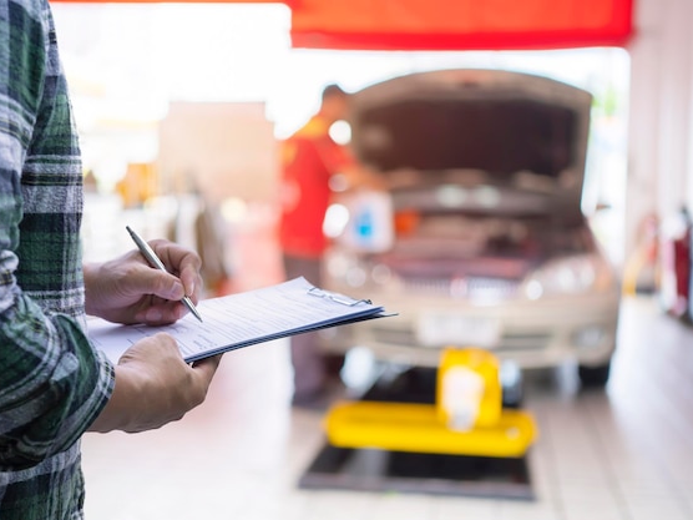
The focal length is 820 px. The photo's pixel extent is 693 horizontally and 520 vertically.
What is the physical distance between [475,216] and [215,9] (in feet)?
9.80

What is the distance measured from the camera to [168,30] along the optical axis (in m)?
7.71

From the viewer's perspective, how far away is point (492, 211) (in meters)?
5.22

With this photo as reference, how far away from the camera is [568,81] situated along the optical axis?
14.7 ft

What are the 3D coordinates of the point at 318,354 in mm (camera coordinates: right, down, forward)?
(-150, 506, 4397)

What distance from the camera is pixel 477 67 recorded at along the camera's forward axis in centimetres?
453

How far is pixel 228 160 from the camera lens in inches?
230

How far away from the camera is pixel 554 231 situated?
5016mm

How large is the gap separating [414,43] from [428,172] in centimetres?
208

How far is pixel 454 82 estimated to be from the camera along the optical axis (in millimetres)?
4574

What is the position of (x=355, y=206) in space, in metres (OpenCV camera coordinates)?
(0.05, -0.29, 4.46)

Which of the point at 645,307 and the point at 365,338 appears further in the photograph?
the point at 645,307

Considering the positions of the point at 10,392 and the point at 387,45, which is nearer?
the point at 10,392

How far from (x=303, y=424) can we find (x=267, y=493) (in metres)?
0.94

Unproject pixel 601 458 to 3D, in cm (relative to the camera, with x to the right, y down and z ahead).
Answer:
(110, 86, 357)

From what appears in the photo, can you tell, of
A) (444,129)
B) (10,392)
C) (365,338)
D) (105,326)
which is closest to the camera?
(10,392)

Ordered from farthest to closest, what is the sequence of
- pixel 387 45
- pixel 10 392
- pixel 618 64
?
pixel 618 64, pixel 387 45, pixel 10 392

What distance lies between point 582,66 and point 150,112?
4.43 meters

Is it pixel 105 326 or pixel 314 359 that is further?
pixel 314 359

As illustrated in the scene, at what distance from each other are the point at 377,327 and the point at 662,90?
5.76 metres

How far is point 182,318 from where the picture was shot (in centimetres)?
102

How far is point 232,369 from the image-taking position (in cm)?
526

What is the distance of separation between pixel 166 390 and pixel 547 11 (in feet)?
21.9
